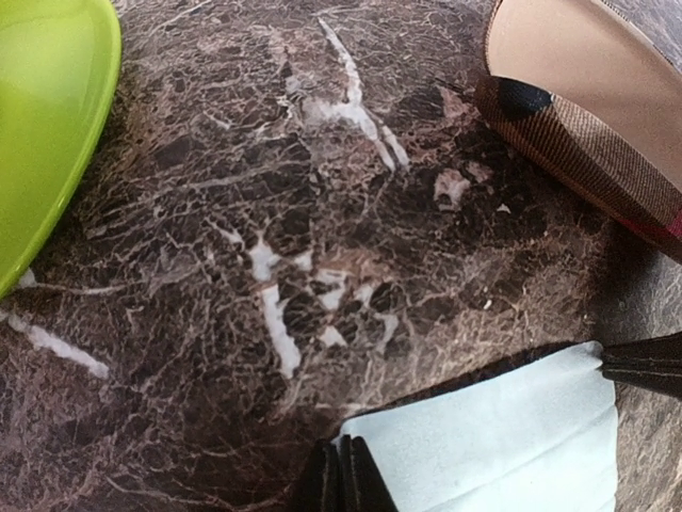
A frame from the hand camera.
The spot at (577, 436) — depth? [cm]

10.9 centimetres

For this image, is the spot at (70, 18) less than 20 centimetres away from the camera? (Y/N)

Y

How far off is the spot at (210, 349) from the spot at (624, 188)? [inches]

4.9 inches

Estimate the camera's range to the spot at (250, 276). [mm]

102 millimetres

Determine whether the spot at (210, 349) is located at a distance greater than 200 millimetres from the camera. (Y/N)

N

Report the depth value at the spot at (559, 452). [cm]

10.6 centimetres

